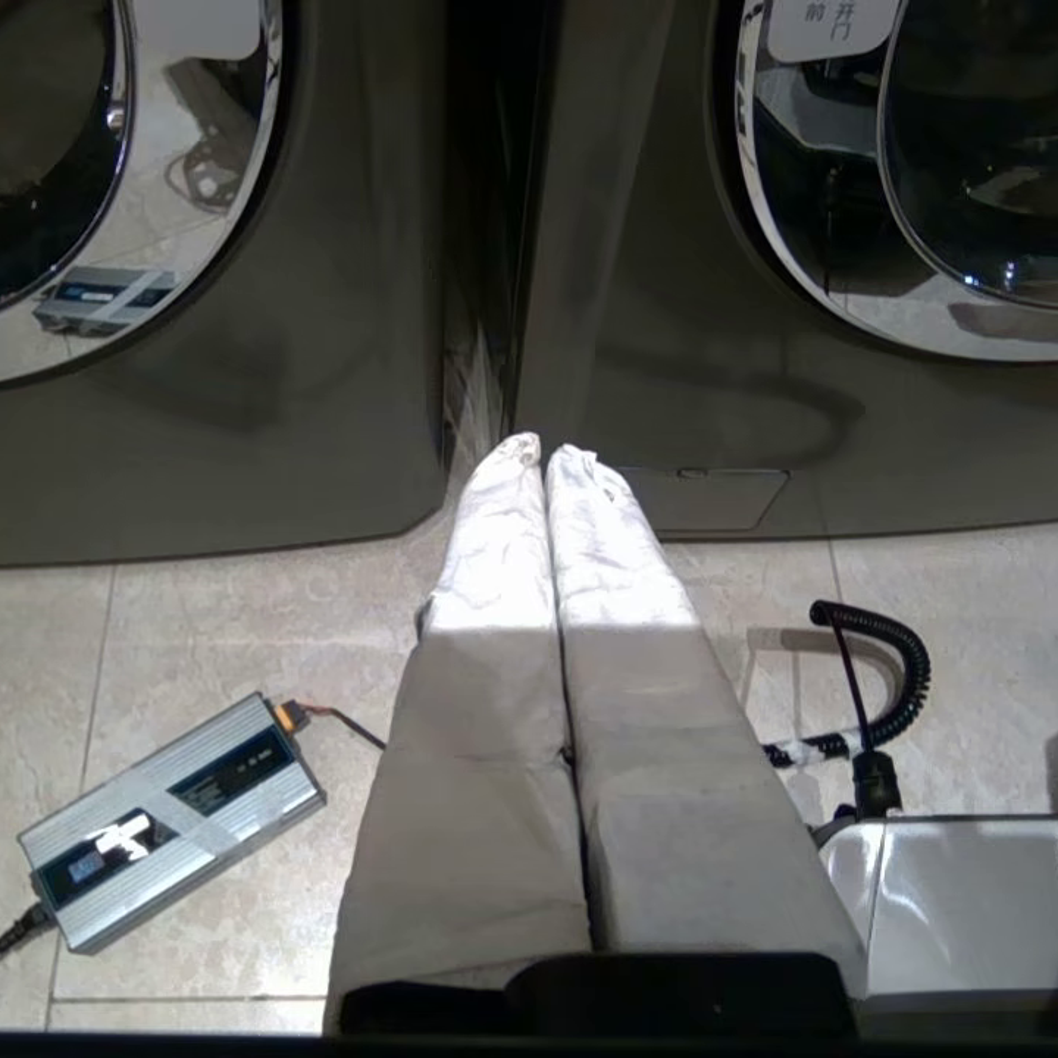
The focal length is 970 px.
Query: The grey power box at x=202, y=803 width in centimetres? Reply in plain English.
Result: Side to side, the width of the grey power box at x=202, y=803 is about 10.4 centimeters.
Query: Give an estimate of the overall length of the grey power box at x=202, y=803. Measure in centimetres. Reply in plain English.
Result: The true length of the grey power box at x=202, y=803, not its pixel size, is 21.5 centimeters.
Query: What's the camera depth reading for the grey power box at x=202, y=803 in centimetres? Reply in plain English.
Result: The distance from the camera to the grey power box at x=202, y=803 is 75.0 centimeters.
